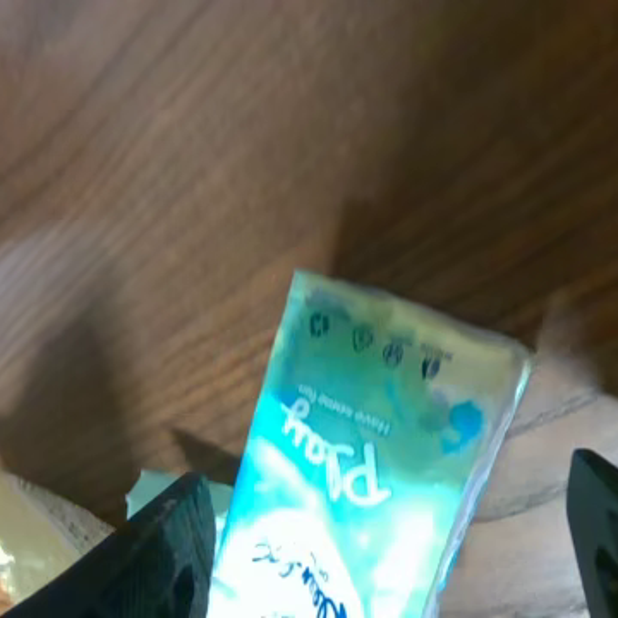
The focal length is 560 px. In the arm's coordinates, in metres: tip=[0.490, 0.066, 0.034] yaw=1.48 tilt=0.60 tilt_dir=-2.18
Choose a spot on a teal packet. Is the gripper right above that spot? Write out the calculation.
Teal packet: pixel (363, 464)
Going straight down, the gripper lands at: (398, 489)
Offset right in the picture ~ -0.006 m
Offset up in the picture ~ 0.003 m
Picture right, in the arm's axes = (cos(yaw), sin(yaw)) = (cos(1.48), sin(1.48)) = (0.091, 0.996)
Picture up, in the arm's axes = (-sin(yaw), cos(yaw)) = (-0.996, 0.091)
Move = offset right * picture right + offset up * picture up = -0.006 * (0.091, 0.996) + 0.003 * (-0.996, 0.091) = (-0.004, -0.006) m
Goal = tip + move = (0.490, 0.066) + (-0.004, -0.006) = (0.486, 0.060) m
Length of the move = sqrt((-0.004)**2 + (-0.006)**2) = 0.007 m
Lined up (within 0.02 m)? 0.007 < 0.02, so yes
